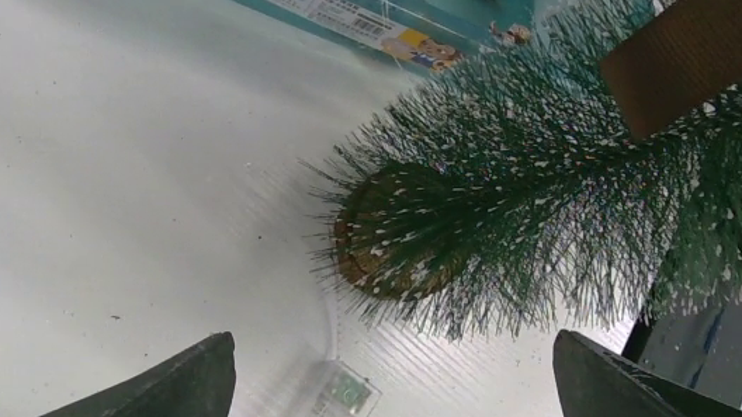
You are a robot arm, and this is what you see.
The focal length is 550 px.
Q1. am I lined up on the tree at (499, 198) to within 3 cm
A1. no

Q2. What is the depth value of the tree at (499, 198)? Use cm.
A2. 21.7

